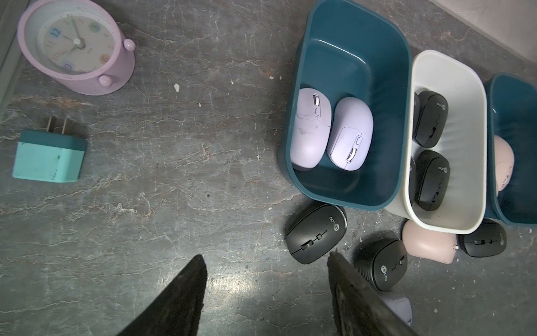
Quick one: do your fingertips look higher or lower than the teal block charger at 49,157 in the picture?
Lower
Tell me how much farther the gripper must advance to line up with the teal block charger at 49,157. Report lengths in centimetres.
10.2 cm
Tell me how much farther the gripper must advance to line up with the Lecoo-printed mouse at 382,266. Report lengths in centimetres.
11.6 cm
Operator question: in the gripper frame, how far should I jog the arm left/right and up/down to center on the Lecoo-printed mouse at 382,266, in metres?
Right: 0.165 m / down: 0.162 m
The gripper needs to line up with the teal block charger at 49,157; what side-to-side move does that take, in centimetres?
Left: 21.2 cm
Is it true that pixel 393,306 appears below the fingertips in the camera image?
Yes
